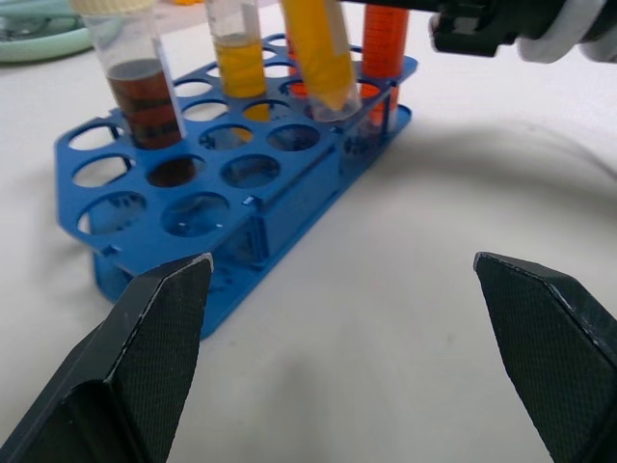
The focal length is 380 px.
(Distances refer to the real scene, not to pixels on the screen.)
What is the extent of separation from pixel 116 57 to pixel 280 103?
3.83 inches

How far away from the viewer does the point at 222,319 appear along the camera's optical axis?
170 mm

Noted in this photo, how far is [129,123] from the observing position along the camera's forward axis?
19.1cm

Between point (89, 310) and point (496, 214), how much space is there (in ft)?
0.717

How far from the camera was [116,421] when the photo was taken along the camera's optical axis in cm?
5.9

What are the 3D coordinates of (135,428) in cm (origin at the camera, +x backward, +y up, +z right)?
(-6.1, -3.2, -2.8)

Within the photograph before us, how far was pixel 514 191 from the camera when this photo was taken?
23.1 centimetres

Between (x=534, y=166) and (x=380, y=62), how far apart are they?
0.123m

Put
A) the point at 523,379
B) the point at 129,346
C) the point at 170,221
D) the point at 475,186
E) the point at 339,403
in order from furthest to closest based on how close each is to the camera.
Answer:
the point at 475,186
the point at 170,221
the point at 339,403
the point at 523,379
the point at 129,346

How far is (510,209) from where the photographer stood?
218mm

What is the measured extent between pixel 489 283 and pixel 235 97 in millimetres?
198

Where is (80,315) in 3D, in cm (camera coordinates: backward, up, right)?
(-17.6, -3.8, -10.6)

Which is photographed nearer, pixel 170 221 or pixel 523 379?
pixel 523 379

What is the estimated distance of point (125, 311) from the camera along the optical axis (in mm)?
68

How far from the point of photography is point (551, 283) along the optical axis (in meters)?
0.073

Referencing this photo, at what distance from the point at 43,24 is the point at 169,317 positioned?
1.621ft

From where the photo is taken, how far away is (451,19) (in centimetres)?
15.5

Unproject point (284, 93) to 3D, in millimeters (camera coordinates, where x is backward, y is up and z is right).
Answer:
(-251, 93, -16)

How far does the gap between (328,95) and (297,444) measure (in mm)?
163

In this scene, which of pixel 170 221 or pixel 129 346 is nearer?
pixel 129 346

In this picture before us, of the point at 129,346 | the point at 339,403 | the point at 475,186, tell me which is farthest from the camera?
the point at 475,186

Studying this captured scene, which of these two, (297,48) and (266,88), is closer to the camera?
(297,48)

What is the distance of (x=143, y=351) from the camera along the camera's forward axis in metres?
0.065
